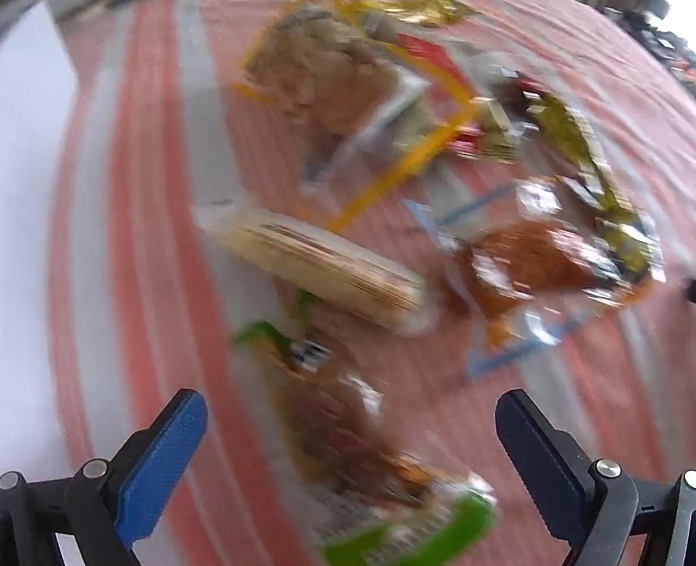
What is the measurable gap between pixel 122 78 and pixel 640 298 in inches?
16.48

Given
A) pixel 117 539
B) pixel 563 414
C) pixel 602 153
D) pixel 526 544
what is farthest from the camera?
pixel 602 153

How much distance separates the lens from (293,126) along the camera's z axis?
19.8cm

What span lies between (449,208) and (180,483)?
18.1 cm

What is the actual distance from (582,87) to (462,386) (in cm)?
32.6

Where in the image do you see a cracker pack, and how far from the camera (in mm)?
[321, 269], 135 mm

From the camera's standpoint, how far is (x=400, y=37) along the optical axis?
0.155 m

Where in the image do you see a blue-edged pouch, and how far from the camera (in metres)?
[524, 263], 0.149 metres

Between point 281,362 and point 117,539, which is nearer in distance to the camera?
point 117,539

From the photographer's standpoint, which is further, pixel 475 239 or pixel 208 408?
pixel 475 239

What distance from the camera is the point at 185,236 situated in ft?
0.534

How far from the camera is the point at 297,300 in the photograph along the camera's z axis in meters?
0.154

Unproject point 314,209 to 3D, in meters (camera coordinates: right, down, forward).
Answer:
(-0.017, -0.036, 0.173)

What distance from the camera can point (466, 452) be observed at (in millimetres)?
130

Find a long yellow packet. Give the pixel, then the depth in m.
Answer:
[588, 164], 0.191 m

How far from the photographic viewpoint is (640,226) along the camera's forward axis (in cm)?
18.1

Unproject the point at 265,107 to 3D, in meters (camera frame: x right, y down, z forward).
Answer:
(-0.053, -0.112, 0.204)

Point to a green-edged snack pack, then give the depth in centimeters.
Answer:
(362, 449), 11.1 centimeters

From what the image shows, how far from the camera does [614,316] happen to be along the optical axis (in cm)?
15.9

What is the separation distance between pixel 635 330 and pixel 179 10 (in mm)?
503

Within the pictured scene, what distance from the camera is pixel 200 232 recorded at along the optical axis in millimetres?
164
